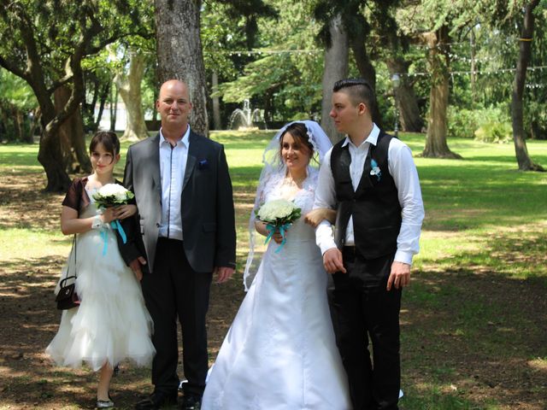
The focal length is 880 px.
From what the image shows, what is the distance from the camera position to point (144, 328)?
19.0ft

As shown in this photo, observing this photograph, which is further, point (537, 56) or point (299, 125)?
point (537, 56)

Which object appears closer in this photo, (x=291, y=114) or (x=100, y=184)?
(x=100, y=184)

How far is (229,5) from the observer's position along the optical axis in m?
13.5

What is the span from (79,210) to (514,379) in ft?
11.5

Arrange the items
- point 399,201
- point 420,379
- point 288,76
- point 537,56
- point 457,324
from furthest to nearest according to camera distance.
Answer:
point 288,76, point 537,56, point 457,324, point 420,379, point 399,201

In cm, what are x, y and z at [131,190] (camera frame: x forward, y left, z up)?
(585, 95, 9)

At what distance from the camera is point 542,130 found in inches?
2425

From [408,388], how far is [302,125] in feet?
7.00

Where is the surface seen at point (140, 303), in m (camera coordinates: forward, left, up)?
(5.82, 0.88, -0.65)

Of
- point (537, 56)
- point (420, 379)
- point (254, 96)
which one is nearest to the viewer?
point (420, 379)

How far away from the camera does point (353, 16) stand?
1017cm

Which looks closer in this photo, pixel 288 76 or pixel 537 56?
pixel 537 56

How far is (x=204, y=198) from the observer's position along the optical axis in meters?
5.68

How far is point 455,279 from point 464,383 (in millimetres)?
4835

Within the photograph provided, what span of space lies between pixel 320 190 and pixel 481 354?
288cm

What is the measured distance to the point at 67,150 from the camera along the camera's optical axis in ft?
93.9

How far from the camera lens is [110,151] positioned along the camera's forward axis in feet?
19.0

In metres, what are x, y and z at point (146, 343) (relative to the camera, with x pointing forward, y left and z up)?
(5.75, 0.83, -0.91)

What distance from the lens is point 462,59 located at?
43.6 metres

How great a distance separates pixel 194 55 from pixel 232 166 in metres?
23.6

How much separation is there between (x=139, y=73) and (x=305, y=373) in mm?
46046

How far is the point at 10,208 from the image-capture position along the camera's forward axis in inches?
779
